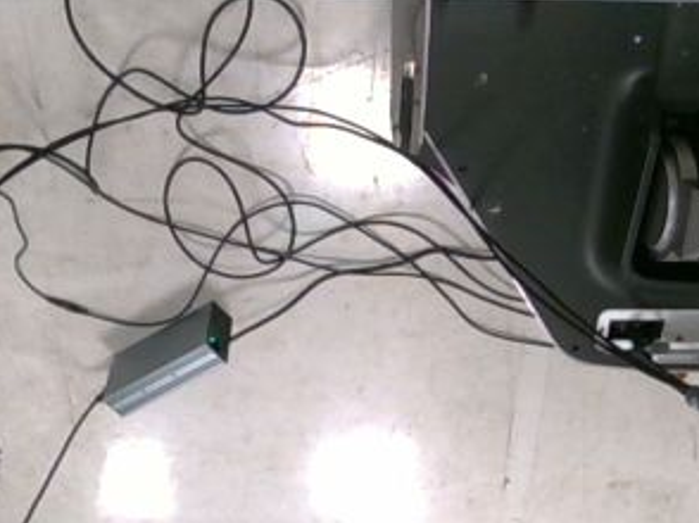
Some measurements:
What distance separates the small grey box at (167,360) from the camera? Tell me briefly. Looking through the camera, the small grey box at (167,360) is about 54.2 inches away.
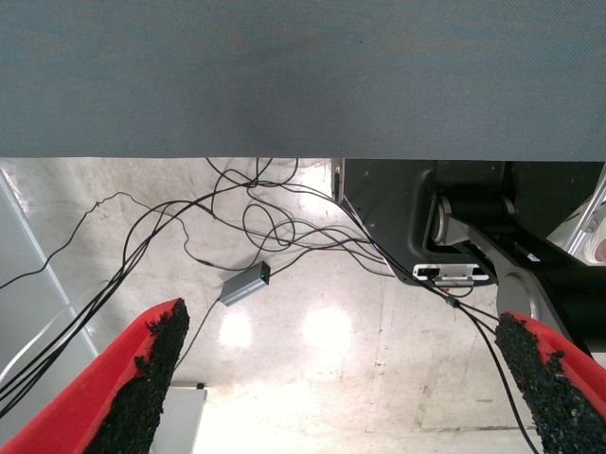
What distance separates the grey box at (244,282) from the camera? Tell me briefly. Looking through the camera, the grey box at (244,282) is about 54.5 inches away.
